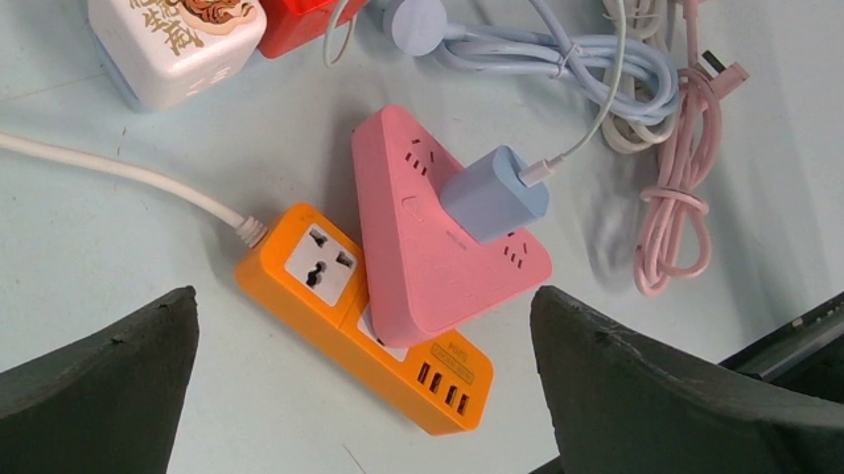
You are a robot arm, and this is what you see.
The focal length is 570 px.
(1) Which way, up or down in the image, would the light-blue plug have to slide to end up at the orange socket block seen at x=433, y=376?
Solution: down
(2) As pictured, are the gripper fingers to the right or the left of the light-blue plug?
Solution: left
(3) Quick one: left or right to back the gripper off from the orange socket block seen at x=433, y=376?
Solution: left
